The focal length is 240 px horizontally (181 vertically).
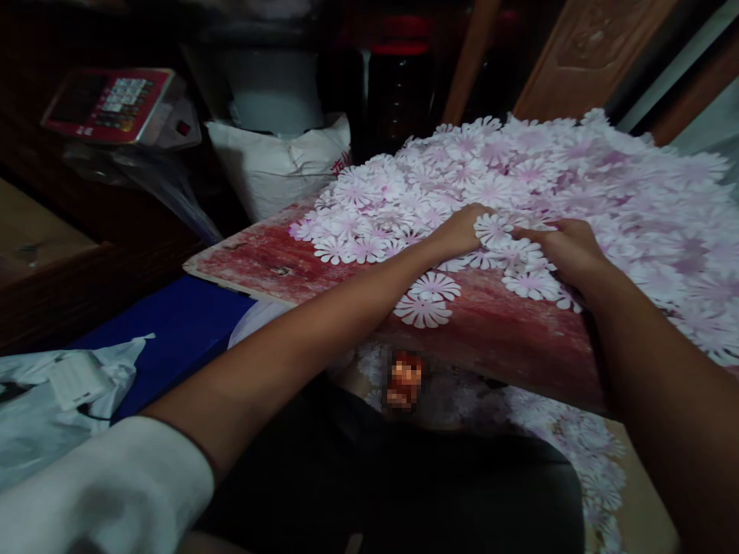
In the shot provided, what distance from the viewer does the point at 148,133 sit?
31.4 cm

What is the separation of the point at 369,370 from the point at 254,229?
1.742ft

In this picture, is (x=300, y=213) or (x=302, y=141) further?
(x=302, y=141)

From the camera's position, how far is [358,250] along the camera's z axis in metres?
0.320

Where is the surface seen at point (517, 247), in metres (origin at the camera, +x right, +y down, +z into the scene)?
(0.179, -0.048, 0.293)

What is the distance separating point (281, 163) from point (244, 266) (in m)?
0.352

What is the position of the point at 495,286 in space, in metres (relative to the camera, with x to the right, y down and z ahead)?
(0.149, 0.015, 0.286)

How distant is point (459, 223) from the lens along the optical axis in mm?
295

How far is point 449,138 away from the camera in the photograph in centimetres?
40.4

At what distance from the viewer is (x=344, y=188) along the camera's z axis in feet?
1.211

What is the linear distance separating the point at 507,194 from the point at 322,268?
0.310m

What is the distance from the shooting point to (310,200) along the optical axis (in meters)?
0.442

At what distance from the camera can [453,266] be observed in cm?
30.8

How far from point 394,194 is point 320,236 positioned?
16.3 centimetres

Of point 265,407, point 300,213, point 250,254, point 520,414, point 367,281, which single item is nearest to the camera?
point 265,407

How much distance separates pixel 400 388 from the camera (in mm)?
607

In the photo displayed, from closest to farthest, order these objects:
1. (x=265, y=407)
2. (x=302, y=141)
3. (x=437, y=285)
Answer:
1. (x=265, y=407)
2. (x=437, y=285)
3. (x=302, y=141)

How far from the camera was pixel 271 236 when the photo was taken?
1.141 feet

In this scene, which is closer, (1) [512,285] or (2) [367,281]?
(2) [367,281]

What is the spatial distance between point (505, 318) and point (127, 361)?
0.775 metres

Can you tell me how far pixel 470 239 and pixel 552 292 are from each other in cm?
11.9

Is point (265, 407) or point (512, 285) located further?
point (512, 285)

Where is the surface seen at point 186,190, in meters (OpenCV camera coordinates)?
(-0.354, -0.222, 0.463)
